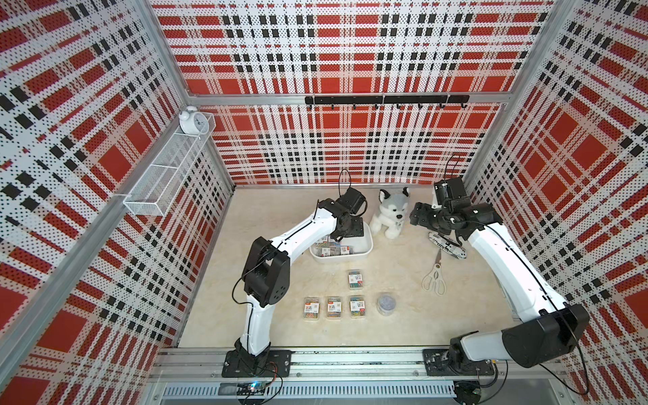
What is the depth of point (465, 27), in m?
0.76
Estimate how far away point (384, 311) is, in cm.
82.2
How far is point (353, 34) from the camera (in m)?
0.78
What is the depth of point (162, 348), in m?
0.79
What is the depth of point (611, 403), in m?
0.61
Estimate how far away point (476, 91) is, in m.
0.92
